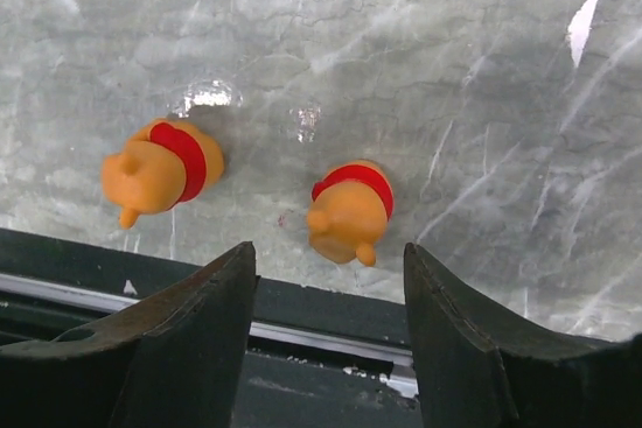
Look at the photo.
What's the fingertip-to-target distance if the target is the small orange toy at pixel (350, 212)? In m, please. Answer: 0.021 m
